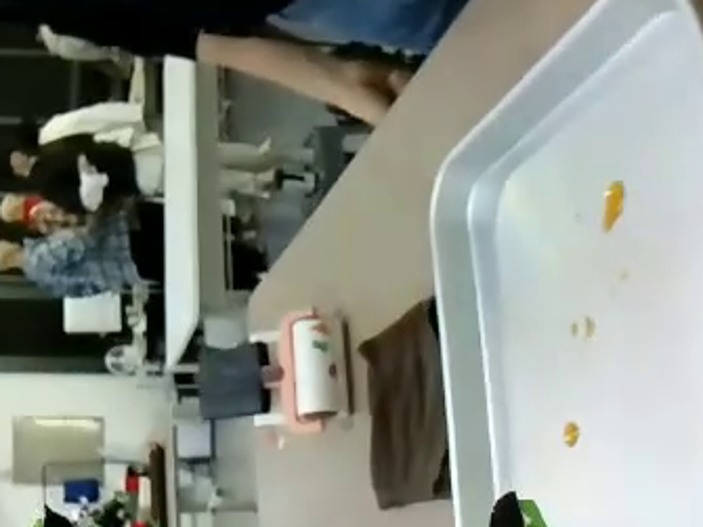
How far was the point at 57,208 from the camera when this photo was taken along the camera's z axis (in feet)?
14.154

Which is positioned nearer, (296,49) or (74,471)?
(296,49)

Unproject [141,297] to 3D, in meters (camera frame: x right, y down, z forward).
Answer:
(-1.365, 0.216, 4.865)

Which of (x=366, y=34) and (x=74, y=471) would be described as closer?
(x=366, y=34)

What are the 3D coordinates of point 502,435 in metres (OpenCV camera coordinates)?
(0.107, 0.119, 0.521)

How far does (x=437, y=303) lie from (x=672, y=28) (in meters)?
0.275

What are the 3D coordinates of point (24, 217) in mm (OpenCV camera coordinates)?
(-2048, -305, 4509)

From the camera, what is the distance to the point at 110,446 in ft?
18.587

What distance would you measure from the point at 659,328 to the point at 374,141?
0.449 m

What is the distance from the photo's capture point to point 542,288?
19.19 inches

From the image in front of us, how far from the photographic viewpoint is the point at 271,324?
1.155 metres

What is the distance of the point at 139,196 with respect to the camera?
4.362m

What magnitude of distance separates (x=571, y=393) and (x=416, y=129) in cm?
31.1

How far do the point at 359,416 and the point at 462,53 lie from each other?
1.286 ft

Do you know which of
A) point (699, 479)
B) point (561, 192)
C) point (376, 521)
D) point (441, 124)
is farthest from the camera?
point (376, 521)

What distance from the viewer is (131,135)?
4.392 m

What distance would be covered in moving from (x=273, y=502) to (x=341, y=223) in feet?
1.575

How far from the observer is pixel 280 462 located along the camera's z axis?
3.544 ft

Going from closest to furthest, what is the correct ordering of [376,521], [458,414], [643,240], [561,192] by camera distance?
[643,240] < [561,192] < [458,414] < [376,521]

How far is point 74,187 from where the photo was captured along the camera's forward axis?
427.0cm

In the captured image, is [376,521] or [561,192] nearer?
[561,192]

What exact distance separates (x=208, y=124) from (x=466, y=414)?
1870mm

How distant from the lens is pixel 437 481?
0.584 metres
